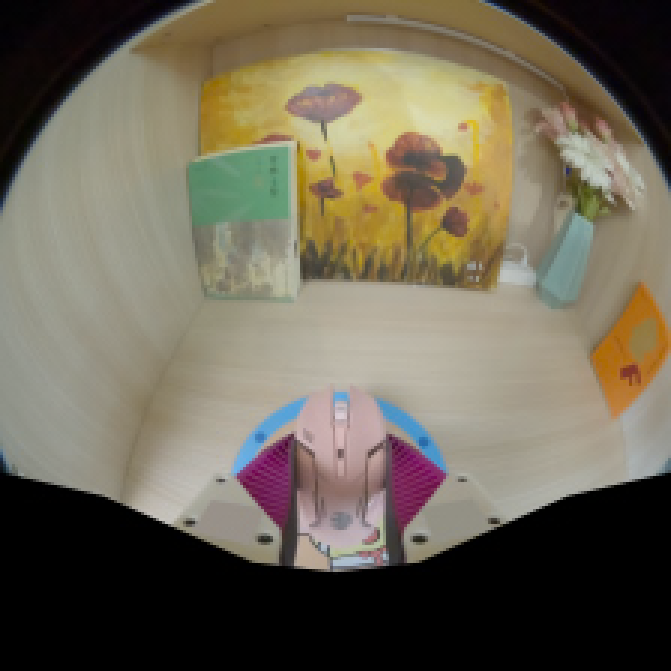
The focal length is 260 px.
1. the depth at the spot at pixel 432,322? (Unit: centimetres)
35.9 centimetres.
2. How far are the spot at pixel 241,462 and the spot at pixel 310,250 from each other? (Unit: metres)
0.318 metres.
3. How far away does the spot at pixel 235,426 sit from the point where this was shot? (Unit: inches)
10.3 inches.
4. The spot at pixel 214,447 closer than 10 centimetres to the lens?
No.
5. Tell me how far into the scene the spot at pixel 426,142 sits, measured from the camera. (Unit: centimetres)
27.5 centimetres.
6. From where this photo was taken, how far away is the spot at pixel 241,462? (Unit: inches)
9.1 inches.
